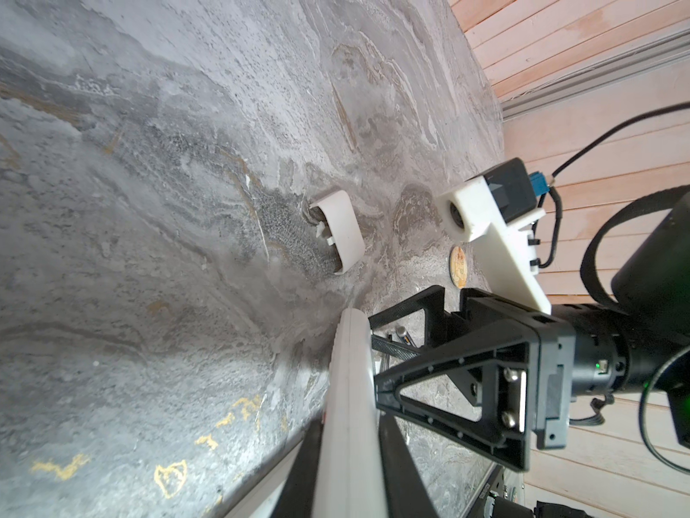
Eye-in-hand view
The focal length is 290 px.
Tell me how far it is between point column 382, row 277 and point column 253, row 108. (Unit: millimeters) Around 167 mm.
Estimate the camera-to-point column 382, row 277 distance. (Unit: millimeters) Around 276 mm.
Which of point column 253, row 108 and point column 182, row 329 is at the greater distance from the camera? Point column 253, row 108.
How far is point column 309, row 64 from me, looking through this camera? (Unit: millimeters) Around 221 mm.
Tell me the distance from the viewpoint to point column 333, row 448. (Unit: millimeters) Around 72 mm.
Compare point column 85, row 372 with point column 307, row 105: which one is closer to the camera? Point column 85, row 372.
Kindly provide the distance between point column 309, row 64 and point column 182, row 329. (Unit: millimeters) Around 192 mm.
